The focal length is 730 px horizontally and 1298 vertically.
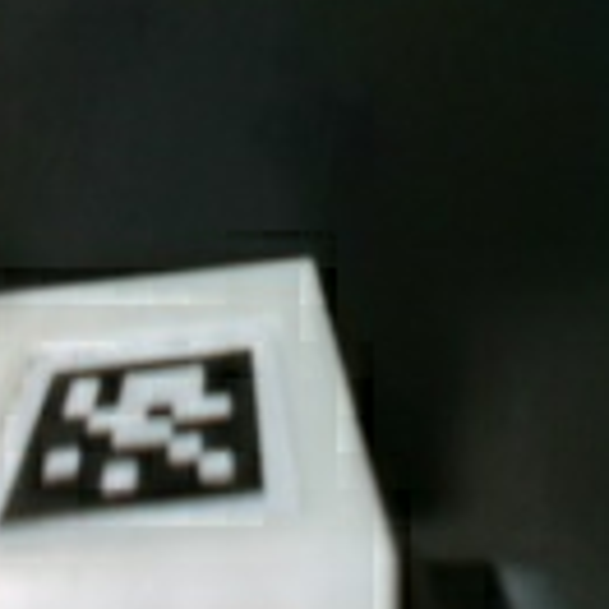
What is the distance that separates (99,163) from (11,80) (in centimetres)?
1.3

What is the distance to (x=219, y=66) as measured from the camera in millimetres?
92

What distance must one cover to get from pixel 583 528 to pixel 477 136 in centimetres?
3.7

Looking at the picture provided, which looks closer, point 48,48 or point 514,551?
point 48,48

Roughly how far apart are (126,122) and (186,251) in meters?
0.013

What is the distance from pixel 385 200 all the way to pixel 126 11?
0.121 feet

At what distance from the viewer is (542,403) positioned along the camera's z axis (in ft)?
0.351

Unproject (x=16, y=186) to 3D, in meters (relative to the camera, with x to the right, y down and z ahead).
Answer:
(-0.038, -0.009, 0.093)

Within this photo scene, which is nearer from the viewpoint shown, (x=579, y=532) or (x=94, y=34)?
(x=94, y=34)

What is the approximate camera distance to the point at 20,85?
0.090m

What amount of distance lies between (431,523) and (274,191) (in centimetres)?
3.6

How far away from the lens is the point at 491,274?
0.337 feet

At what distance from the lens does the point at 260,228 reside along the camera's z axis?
0.097 m

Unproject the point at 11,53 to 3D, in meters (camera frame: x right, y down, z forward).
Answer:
(-0.037, -0.018, 0.089)

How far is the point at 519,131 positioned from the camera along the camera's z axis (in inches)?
3.92

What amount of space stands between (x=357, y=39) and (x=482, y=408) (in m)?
0.035

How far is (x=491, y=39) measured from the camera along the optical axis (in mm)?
97

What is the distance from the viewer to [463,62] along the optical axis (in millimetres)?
97

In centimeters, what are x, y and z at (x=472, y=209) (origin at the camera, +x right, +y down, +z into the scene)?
(2.3, -0.7, 10.1)

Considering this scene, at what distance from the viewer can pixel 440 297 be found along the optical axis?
0.336ft
